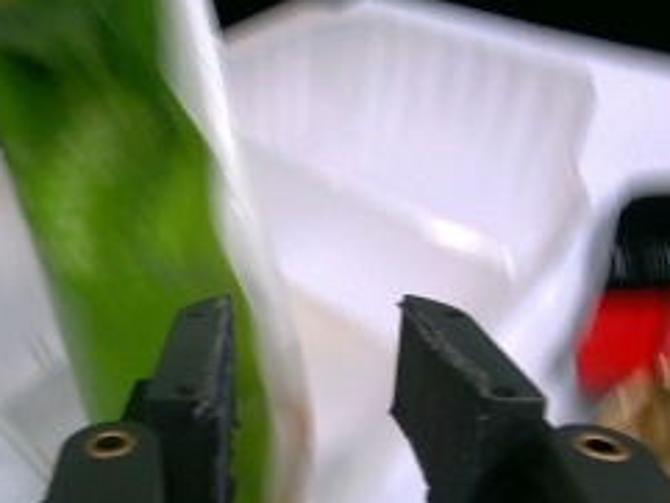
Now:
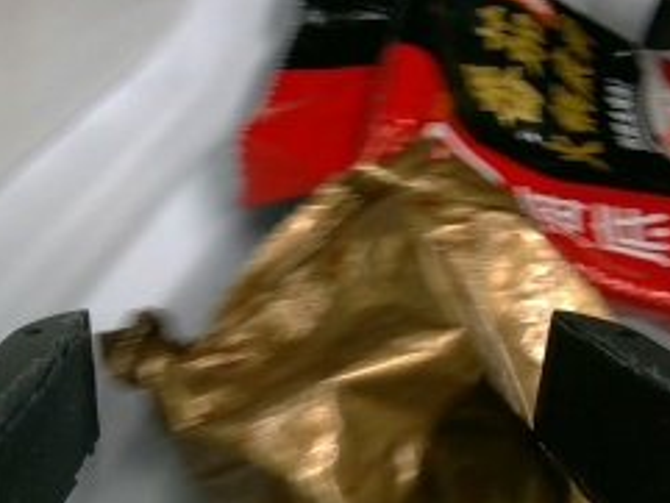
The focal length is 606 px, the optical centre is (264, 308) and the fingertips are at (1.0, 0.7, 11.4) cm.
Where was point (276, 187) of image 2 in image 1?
[601, 374]
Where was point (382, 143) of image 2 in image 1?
out of view
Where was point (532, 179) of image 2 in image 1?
out of view
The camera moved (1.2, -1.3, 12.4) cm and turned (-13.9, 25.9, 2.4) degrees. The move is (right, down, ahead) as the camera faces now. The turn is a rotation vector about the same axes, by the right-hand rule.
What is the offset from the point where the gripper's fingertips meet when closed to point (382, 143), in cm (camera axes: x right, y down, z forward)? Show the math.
Match in image 1: out of view, so can't triangulate
Depth ≈ 12.5 cm
Right of the camera = (x - centre x) · depth / focal length = (382 - 264) · 12.5 / 606 = 2.4 cm
Down from the camera = (y - centre y) · depth / focal length = (143 - 308) · 12.5 / 606 = -3.4 cm
From the fingertips = (right, down, depth) - fingertips = (2.4, -3.4, 12.5) - (1.0, 0.7, 11.4) = (1.4, -4.1, 1.1) cm
If I closed now, would that point be between the fingertips? no
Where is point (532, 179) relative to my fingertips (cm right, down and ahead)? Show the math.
Match in image 1: out of view, so can't triangulate
Depth ≈ 15.8 cm
Right of the camera = (x - centre x) · depth / focal length = (532 - 264) · 15.8 / 606 = 7.0 cm
Down from the camera = (y - centre y) · depth / focal length = (179 - 308) · 15.8 / 606 = -3.4 cm
From the fingertips = (right, down, depth) - fingertips = (7.0, -3.4, 15.8) - (1.0, 0.7, 11.4) = (6.0, -4.1, 4.4) cm
If I closed now, would that point be between the fingertips? no
